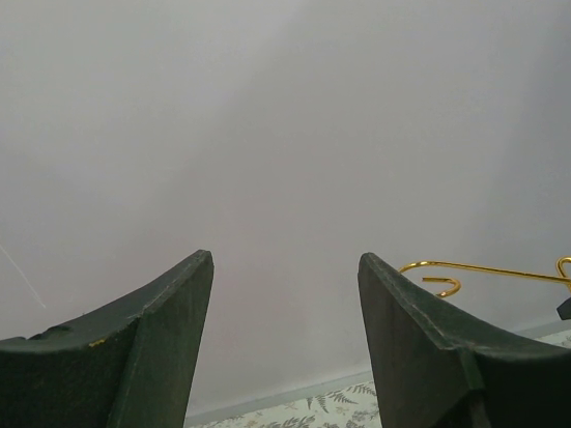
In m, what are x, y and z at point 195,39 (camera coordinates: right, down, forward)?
(-0.101, -0.195, 0.447)

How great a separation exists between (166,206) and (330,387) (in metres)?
0.359

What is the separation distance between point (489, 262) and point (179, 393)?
1.892 ft

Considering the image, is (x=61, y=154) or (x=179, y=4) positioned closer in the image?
(x=179, y=4)

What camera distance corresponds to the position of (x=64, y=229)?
0.506 meters

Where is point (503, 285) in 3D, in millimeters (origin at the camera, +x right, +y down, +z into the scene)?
(329, 108, 601)

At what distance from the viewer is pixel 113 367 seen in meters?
0.070

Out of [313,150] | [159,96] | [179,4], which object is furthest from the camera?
[313,150]

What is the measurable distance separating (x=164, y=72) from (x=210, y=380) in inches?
17.38

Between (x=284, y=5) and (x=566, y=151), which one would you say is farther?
(x=566, y=151)

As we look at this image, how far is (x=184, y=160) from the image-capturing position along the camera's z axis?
49.1 cm

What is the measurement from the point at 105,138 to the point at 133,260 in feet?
0.528

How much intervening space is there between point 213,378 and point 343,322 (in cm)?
21.3

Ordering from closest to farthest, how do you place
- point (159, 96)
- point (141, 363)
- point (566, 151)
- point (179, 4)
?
point (141, 363)
point (179, 4)
point (159, 96)
point (566, 151)

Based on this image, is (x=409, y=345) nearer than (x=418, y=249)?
Yes

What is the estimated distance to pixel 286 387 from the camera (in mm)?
623

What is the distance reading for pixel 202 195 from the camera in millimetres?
508

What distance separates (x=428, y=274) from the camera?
1.906 feet

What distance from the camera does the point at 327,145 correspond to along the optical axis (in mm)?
502

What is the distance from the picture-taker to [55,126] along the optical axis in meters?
0.464

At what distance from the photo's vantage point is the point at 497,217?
0.560 metres

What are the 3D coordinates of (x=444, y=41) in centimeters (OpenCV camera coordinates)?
(18.9, -20.5, 47.3)

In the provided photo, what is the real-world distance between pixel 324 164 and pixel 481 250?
26.8 cm
